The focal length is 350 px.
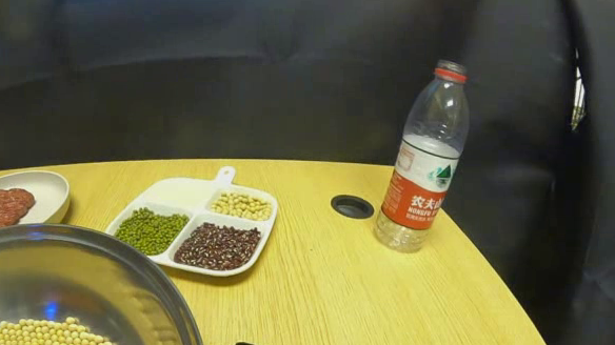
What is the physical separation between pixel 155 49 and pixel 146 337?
46.6 centimetres

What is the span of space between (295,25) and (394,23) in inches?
6.62

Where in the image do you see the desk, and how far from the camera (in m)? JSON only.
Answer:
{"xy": [397, 316], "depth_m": 0.265}

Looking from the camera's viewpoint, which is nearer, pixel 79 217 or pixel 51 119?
pixel 79 217

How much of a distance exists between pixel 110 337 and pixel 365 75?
54.0 cm

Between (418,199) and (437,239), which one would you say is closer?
(418,199)

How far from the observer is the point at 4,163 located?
441 mm

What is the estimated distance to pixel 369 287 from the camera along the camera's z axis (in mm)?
297

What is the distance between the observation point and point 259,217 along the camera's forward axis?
0.360 meters

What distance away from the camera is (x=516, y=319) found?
0.916 feet

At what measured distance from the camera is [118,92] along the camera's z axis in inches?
18.36

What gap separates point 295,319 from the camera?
24.5cm

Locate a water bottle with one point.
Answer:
(423, 158)

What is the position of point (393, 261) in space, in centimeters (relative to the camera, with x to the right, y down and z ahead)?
(9.5, 10.2, 34.4)

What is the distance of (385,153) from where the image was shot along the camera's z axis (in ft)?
2.006

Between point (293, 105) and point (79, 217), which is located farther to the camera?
point (293, 105)

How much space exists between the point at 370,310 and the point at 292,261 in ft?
0.308

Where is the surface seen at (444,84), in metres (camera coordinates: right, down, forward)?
(0.141, -0.106, 0.316)

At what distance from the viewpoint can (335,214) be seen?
0.419 m
